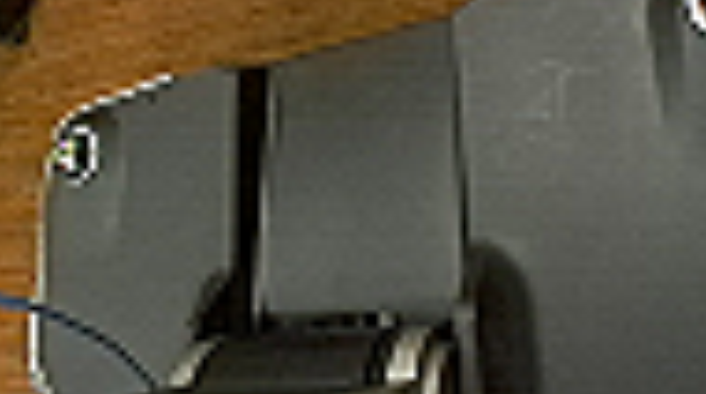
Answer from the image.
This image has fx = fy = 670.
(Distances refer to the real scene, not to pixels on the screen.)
A straight line from the point at (575, 301) to the point at (479, 18) would be 8 inches long.
A string stretched from the point at (605, 174) to the point at (501, 85) would measure 4 inches.
Given the point at (575, 301) and the point at (48, 330), the farther one from the lens is the point at (48, 330).
